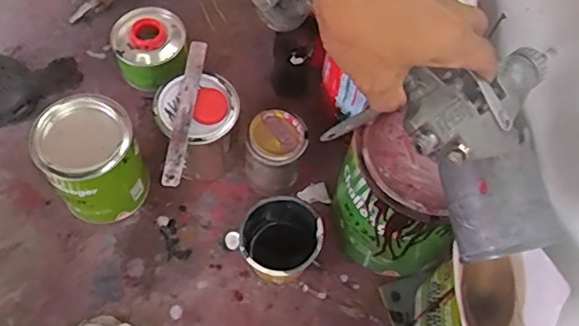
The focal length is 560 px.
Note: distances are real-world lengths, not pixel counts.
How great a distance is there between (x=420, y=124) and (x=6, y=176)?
1.885ft

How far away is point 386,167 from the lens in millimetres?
585

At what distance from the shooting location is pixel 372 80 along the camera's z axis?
1.129 feet

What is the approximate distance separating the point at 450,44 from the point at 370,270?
16.99 inches

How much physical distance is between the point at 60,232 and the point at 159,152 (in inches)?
6.43

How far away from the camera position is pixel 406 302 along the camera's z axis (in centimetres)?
70.7

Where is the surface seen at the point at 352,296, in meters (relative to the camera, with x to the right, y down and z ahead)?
(0.079, 0.168, 0.709)

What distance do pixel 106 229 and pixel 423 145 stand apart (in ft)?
1.539

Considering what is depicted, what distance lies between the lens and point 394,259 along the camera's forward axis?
0.661 meters

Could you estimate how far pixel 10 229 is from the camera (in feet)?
2.311

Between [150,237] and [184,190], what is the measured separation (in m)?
0.076

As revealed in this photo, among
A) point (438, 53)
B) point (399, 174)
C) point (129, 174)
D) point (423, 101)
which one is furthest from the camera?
point (129, 174)

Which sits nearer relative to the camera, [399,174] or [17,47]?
[399,174]

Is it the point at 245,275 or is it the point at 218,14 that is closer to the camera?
the point at 245,275

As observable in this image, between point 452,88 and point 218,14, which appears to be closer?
point 452,88

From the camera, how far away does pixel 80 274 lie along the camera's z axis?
2.243ft

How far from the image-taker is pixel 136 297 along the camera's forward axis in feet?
2.242

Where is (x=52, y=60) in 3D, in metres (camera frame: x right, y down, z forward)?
(-0.346, -0.149, 0.824)

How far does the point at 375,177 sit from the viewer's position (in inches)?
22.23

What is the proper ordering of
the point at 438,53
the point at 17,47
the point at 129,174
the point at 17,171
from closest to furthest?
the point at 438,53
the point at 129,174
the point at 17,171
the point at 17,47

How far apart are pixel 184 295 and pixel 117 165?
181 millimetres

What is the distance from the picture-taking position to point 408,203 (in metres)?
0.556

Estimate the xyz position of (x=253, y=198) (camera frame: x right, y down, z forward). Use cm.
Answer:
(-4.8, 4.7, 74.8)
